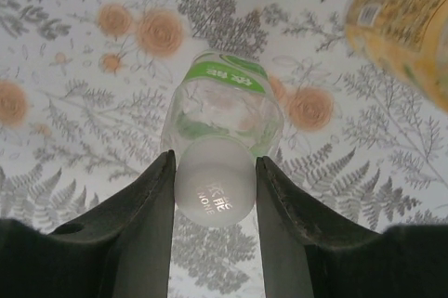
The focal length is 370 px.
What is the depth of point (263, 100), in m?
0.185
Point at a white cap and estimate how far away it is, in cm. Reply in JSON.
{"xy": [216, 174], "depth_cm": 13.4}
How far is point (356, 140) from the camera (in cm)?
32.7
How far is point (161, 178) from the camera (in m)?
0.111
